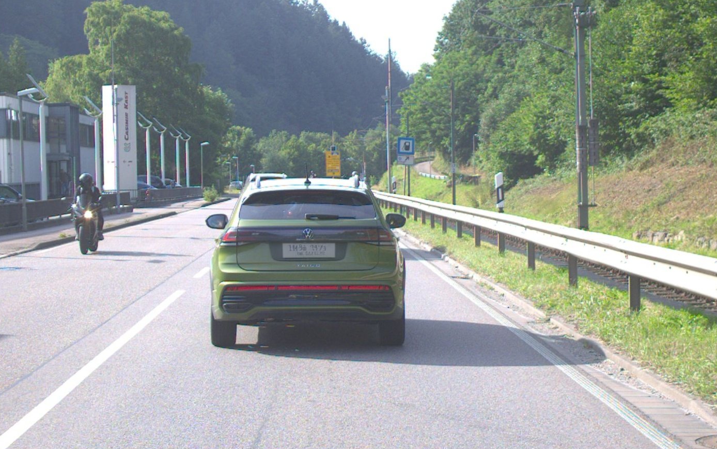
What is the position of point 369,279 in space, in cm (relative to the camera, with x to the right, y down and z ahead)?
(9, 45, 1452)

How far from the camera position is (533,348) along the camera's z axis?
15.9 meters

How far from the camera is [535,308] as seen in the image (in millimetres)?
20753

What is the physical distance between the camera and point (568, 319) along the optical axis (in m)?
18.2

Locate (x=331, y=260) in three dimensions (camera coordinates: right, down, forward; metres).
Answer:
(-0.22, 0.30, 14.63)

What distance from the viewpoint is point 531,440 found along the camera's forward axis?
10.5 metres

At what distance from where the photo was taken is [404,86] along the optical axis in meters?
69.3

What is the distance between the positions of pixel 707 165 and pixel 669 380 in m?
53.5

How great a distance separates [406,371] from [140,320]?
537cm

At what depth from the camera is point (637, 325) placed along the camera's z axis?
622 inches

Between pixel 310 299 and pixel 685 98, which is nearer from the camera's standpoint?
pixel 310 299

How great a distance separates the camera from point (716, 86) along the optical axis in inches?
2690

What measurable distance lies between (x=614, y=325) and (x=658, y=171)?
54.1m

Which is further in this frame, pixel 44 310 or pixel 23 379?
pixel 44 310

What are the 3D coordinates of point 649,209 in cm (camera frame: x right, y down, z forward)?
(991, -49, 6057)

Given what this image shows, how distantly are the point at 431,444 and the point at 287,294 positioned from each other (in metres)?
4.43

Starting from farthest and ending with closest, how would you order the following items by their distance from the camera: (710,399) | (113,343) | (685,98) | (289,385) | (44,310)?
(685,98), (44,310), (113,343), (289,385), (710,399)

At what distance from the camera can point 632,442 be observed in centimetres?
1037

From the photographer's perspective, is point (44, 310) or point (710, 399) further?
point (44, 310)

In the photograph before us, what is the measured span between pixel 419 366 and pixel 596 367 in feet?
4.73

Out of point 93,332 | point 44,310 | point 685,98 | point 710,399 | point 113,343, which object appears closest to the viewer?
point 710,399

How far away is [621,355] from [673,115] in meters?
62.1

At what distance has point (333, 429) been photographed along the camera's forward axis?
10766 mm
